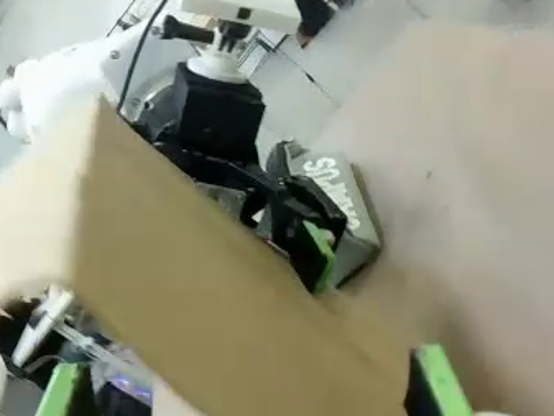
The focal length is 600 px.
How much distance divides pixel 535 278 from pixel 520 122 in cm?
15.9

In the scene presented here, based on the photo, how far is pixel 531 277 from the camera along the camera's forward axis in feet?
1.178

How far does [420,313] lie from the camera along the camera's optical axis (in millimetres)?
430

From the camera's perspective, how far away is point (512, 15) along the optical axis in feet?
7.697

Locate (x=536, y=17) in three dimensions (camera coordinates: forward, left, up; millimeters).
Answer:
(2161, -1060, 756)

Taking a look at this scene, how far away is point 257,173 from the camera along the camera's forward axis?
0.364m

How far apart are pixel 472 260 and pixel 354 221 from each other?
0.476ft

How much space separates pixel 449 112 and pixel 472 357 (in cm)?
28.4

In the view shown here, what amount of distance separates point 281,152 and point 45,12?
5.567m

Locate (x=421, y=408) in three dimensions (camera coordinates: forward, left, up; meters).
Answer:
(0.128, -0.034, -0.046)

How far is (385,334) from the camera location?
433mm

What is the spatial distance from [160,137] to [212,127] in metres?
0.033

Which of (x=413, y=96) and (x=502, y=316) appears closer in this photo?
(x=502, y=316)

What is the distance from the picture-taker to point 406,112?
641 millimetres

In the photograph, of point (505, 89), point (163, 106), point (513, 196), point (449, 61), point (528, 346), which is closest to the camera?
point (528, 346)

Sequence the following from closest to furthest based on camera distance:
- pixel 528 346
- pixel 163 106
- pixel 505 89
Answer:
pixel 528 346
pixel 163 106
pixel 505 89

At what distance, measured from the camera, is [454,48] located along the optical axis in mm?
635

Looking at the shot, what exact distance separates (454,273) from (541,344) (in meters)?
0.114

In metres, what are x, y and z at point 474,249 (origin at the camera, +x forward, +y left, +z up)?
(0.424, -0.147, -0.030)

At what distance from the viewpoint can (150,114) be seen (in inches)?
14.97

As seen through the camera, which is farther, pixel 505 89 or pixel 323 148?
pixel 323 148

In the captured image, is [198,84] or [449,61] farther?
[449,61]

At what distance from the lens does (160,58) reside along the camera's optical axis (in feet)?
1.254
